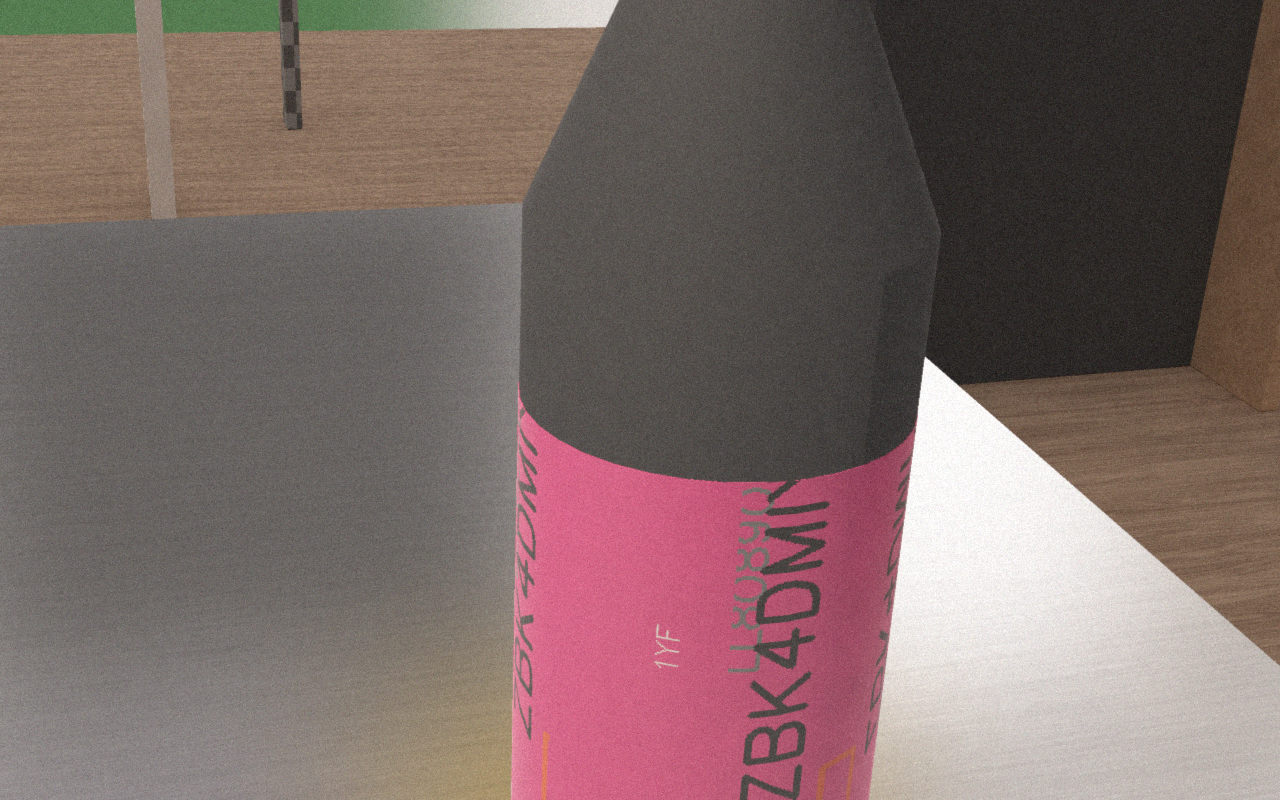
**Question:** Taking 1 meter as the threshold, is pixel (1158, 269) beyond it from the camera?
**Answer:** Yep.

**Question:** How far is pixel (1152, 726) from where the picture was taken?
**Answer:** 0.478 meters.

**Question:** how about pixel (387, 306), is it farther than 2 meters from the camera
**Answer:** Nope.

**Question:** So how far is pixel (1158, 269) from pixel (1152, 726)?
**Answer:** 2.216 meters.

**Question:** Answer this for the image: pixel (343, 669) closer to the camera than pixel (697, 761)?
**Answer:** Nope.

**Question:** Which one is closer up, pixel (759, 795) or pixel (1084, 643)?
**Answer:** Pixel (759, 795).

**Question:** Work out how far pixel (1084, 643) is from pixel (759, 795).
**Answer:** 0.242 meters.

